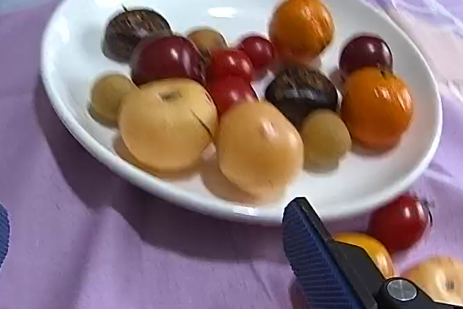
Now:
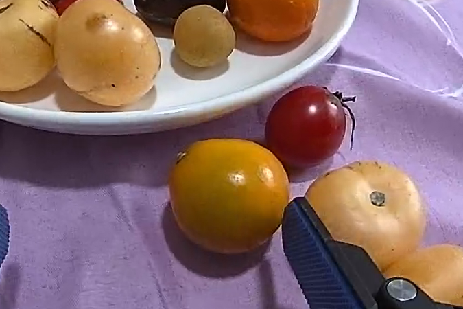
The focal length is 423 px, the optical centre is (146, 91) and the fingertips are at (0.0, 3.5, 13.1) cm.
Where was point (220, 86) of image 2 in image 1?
[341, 188]
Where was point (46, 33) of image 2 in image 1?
[210, 125]
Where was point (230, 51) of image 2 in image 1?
[344, 153]
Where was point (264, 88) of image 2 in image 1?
[380, 198]
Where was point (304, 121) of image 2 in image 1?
[401, 222]
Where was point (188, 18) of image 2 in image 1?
[317, 123]
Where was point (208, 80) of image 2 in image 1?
[327, 178]
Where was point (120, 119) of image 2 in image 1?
[271, 213]
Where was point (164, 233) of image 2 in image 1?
[292, 302]
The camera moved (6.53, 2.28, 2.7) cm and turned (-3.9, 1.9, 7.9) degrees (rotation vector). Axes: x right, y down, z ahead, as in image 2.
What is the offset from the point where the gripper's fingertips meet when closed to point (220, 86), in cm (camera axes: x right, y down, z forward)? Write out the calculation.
Match in image 1: (341, 188)
Lens distortion: too large to triangulate
Depth by eye: about 18.5 cm
Right of the camera = (x - centre x) * depth / focal length = (220 - 146) * 18.5 / 423 = 3.2 cm
Down from the camera = (y - centre y) * depth / focal length = (86 - 91) * 18.5 / 423 = -0.2 cm
From the fingertips = (right, down, depth) - fingertips = (3.2, -0.2, 18.5) - (0.0, 3.5, 13.1) = (3.2, -3.7, 5.4) cm
Between the fingers? no
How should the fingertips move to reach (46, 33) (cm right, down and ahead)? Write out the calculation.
Match in image 1: (210, 125)
Lens distortion: small
Corrected for the turn = (210, 125) rotated by (3.9, -1.9, -7.9) degrees = (198, 88)
Shift in x = 198 - 46 = 152 px
Pixels from centre = 198 - 146 = 52 px
Depth = (focal length * move right - pixels from centre * move ahead) / shift = (423 * 6.53 - 52 * 2.7) / 152 = (2762.19 - 140.4) / 152 = 2621.79 / 152 = 17.2 cm
Right of the camera = (x - centre x) * depth / focal length = (46 - 146) * 17.2 / 423 = -4.1 cm
Down from the camera = (y - centre y) * depth / focal length = (33 - 91) * 17.2 / 423 = -2.4 cm
From the fingertips = (right, down, depth) - fingertips = (-4.1, -2.4, 17.2) - (0.0, 3.5, 13.1) = (-4.1, -5.9, 4.1) cm
Between the fingers? no
